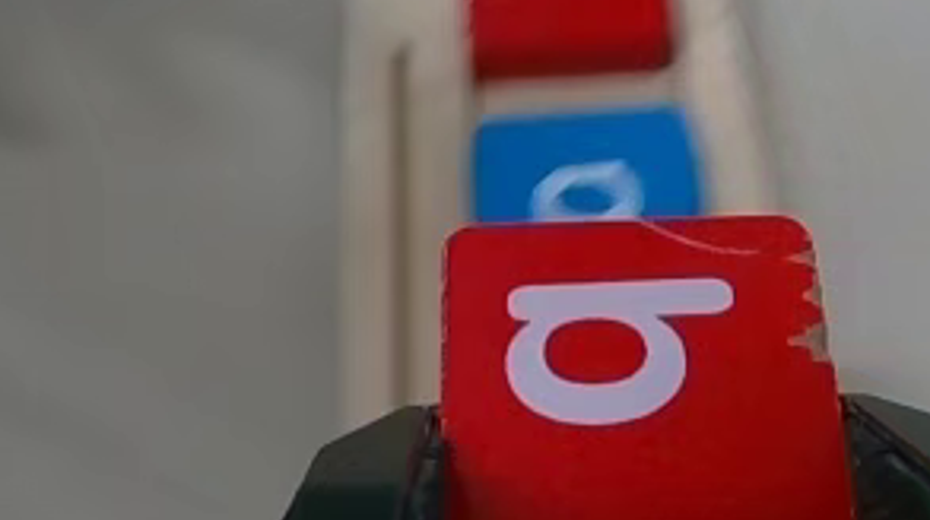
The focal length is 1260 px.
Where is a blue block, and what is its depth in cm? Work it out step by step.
Position in the image: (572, 166)
Opposite edges: (474, 168), (696, 161)
Size in pixels = sqrt((696 - 474)**2 + (168 - 161)**2) = 222 px
Real size ~ 3.2 cm
Depth = focal length * real size / size in pixels = 1260 * 3.2 / 222 = 18.2 cm
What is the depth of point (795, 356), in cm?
9.8
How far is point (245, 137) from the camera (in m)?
0.20
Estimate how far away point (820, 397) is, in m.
0.10
